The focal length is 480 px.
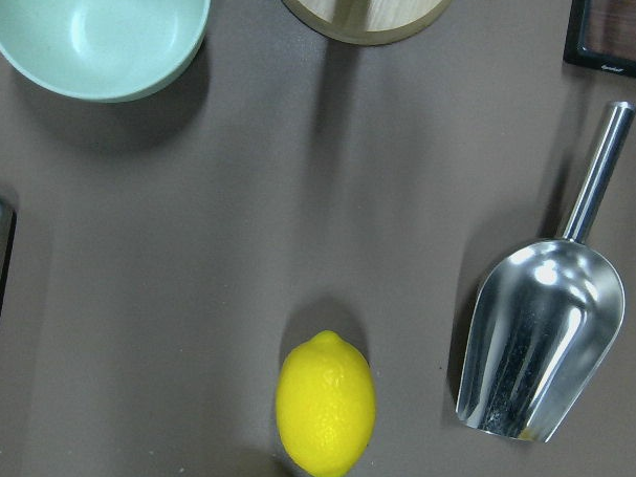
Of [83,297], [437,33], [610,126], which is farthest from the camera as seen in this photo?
[437,33]

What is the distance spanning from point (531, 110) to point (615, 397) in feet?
0.734

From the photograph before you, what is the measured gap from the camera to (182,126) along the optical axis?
0.346m

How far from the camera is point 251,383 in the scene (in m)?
0.344

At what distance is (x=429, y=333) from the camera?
35.3 cm

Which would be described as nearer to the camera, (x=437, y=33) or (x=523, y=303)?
(x=523, y=303)

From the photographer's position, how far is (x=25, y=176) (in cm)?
33.8

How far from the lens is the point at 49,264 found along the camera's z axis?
338 mm

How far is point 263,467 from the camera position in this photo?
343mm

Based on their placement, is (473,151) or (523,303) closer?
(523,303)

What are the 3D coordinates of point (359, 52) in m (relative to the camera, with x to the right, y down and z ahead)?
(0.031, -0.136, 0.356)

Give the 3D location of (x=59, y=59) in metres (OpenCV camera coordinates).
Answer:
(-0.171, -0.119, 0.320)

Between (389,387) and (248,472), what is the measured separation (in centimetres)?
11.6

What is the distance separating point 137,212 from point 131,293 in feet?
0.187

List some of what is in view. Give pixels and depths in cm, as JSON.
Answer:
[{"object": "metal scoop", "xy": [536, 343], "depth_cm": 33.1}]

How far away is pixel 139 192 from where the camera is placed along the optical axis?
0.343 m

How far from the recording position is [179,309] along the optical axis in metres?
0.342

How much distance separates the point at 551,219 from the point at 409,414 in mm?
178
